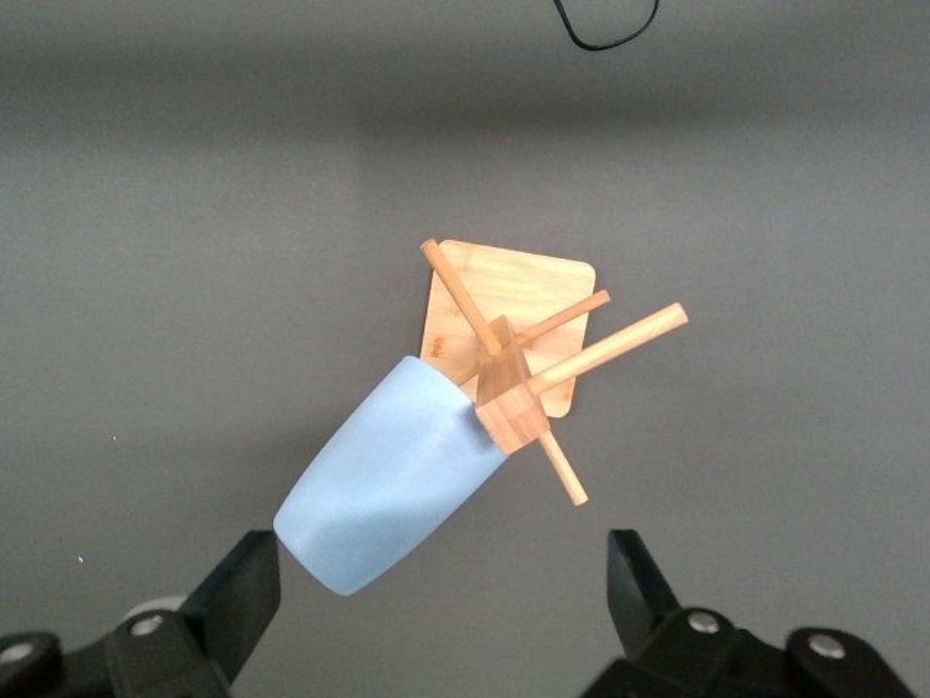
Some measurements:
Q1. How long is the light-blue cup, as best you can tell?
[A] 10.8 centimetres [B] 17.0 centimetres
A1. A

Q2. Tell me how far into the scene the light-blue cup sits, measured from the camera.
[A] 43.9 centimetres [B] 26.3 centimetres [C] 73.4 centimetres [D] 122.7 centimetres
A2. B

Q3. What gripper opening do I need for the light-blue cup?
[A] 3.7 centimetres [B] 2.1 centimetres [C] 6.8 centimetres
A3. C

